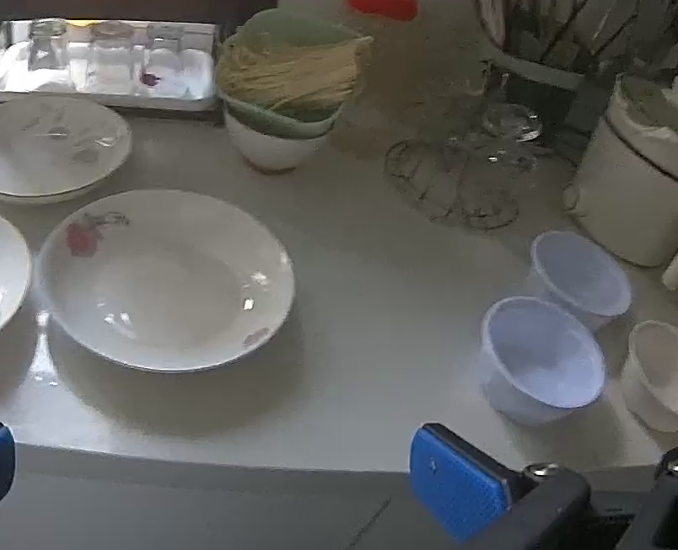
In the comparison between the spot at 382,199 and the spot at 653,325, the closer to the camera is the spot at 653,325.
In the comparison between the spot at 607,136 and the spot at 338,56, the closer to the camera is the spot at 338,56.
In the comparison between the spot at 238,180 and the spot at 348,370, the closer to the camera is the spot at 348,370.
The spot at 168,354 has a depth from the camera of 46 cm.
